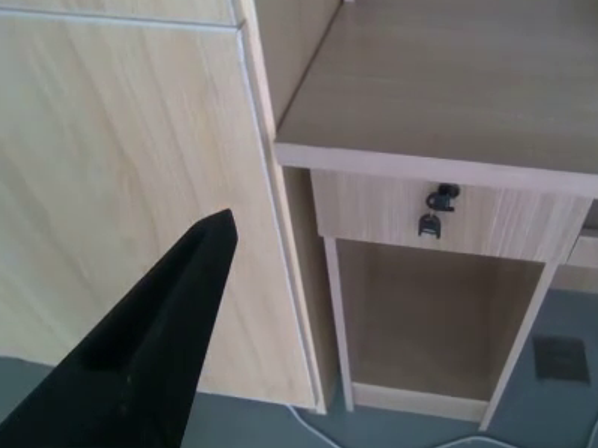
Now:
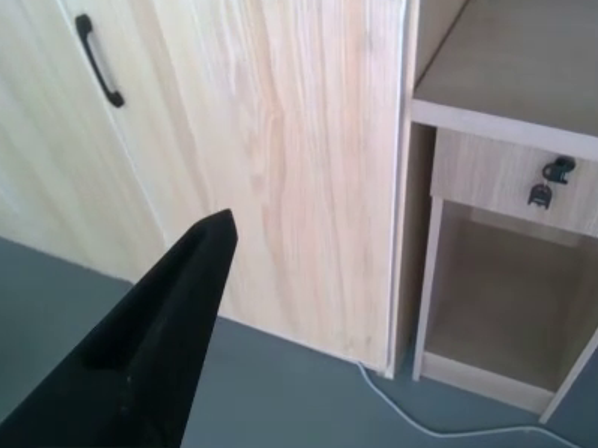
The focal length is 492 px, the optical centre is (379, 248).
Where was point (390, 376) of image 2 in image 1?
[322, 412]
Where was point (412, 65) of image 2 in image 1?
[268, 107]
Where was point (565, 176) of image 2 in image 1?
[451, 203]
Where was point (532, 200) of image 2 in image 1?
[422, 230]
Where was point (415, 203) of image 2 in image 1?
[309, 241]
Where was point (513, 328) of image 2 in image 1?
[439, 342]
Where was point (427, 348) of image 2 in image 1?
[355, 379]
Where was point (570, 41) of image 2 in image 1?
[441, 55]
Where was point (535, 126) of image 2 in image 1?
[410, 157]
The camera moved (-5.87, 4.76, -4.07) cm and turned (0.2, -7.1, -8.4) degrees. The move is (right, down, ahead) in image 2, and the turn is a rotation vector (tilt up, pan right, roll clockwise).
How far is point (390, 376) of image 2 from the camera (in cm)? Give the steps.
In image 1: (322, 412)
Lens distortion: small
Without the rotation = (322, 412) rotated by (-0.2, 7.1, 8.4) degrees = (360, 407)
Shift in y = 407 − 376 = 31 px
Pixels from centre = 407 − 248 = 159 px
Depth = (focal length × move down − pixels from centre × move ahead) ÷ shift = (492 × 4.76 − 159 × (-4.07)) ÷ 31 = (2341.92 − (-647.13)) ÷ 31 = 2989.05 ÷ 31 = 96.4 cm
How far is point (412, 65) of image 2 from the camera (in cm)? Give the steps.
In image 1: (268, 107)
Lens distortion: small
Without the rotation = (268, 107) rotated by (-0.2, 7.1, 8.4) degrees = (352, 101)
Shift in x = 352 − 412 = -60 px
Pixels from centre = 352 − 379 = -27 px
Depth = (focal length × move right − pixels from centre × move ahead) ÷ shift = (492 × (-5.87) − (-27) × (-4.07)) ÷ (-60) = (-2888.04 − 109.89) ÷ (-60) = -2997.93 ÷ (-60) = 50.0 cm
